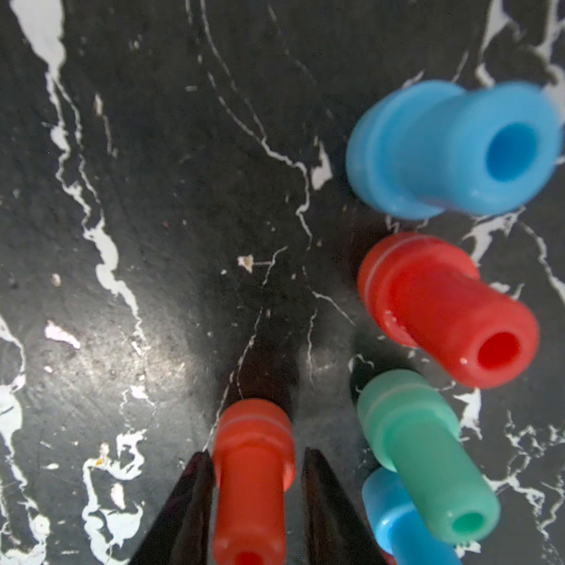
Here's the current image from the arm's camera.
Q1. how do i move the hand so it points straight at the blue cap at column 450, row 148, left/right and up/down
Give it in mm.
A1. Right: 29 mm, then up: 84 mm

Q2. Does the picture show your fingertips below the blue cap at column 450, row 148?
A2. Yes

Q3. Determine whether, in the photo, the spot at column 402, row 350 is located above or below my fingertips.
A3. Above

